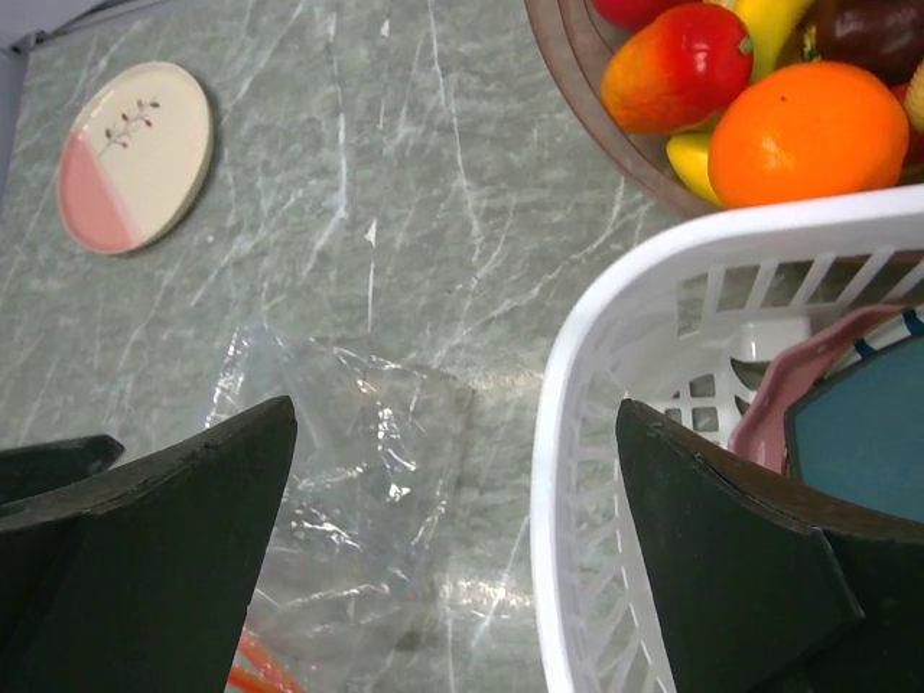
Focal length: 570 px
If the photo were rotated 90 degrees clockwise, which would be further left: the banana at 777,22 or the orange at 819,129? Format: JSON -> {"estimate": "the orange"}
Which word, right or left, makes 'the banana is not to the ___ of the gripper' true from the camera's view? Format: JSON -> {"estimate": "left"}
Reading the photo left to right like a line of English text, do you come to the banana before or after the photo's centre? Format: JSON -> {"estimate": "after"}
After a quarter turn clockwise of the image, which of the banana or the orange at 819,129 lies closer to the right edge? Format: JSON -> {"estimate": "the banana"}
